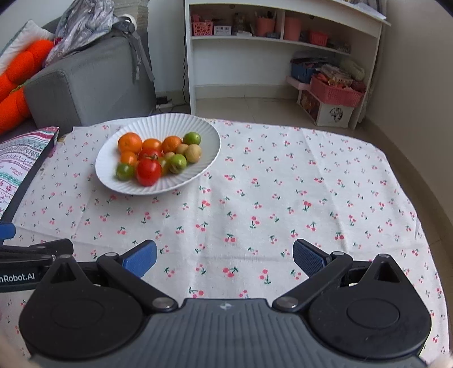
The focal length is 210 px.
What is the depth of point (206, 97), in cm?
128.9
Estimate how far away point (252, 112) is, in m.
1.167
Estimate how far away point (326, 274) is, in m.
0.070
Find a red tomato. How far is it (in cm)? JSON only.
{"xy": [148, 171], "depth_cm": 26.6}
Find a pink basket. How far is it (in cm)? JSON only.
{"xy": [329, 95], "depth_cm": 92.4}
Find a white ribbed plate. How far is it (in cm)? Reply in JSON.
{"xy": [162, 125], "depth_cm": 37.9}
